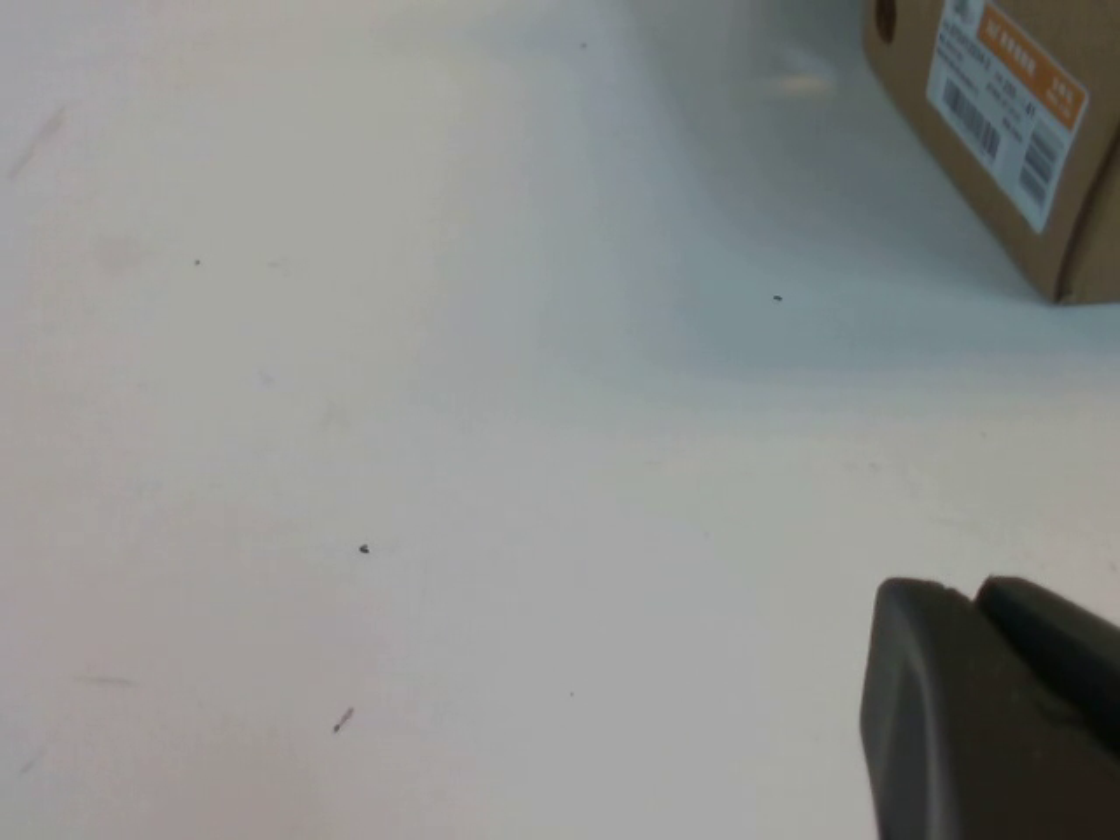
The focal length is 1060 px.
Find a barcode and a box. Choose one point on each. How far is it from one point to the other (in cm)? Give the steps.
Barcode: pixel (1043, 149), depth ~ 34.4 cm
Box: pixel (1005, 86), depth ~ 36.6 cm
Difference across the image ~ 2.8 cm
Depth difference = 36.6 - 34.4 = 2.2 cm
Total distance = sqrt(difference across the image**2 + depth difference**2) = sqrt(2.8**2 + 2.2**2) = 3.6 cm
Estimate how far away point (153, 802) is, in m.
0.228
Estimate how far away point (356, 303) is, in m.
0.361
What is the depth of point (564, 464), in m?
0.303
